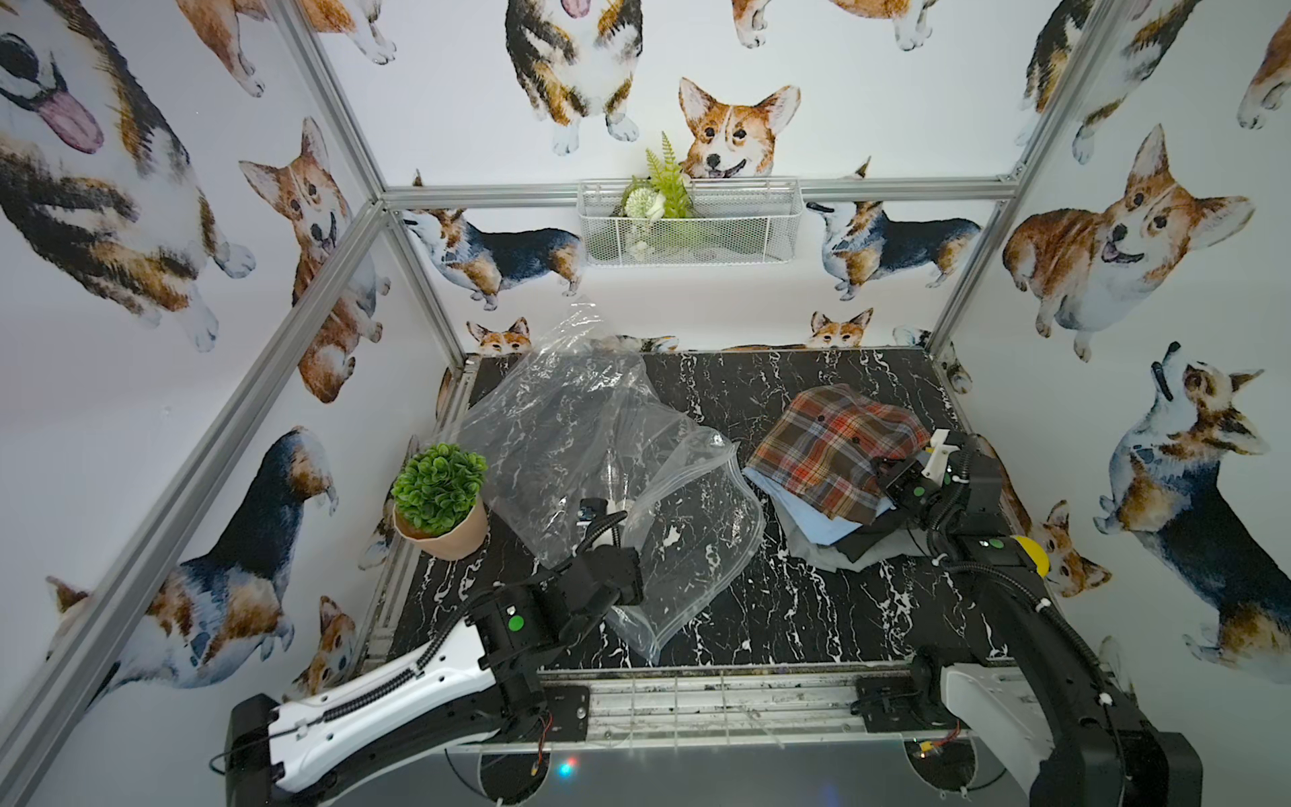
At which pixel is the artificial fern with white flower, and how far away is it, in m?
(664, 194), 0.833 m
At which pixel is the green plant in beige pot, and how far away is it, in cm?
(440, 509), 82.5 cm
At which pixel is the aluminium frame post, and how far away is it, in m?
(1083, 48), 0.785 m
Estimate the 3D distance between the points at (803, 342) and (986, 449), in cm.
47.3
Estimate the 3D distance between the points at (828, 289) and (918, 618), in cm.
69.0
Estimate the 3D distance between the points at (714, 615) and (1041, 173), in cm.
97.6
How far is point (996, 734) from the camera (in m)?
0.55
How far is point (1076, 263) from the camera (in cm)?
85.0
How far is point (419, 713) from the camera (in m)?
0.49
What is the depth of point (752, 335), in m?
1.26
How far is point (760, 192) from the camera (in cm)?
92.9
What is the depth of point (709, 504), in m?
0.98
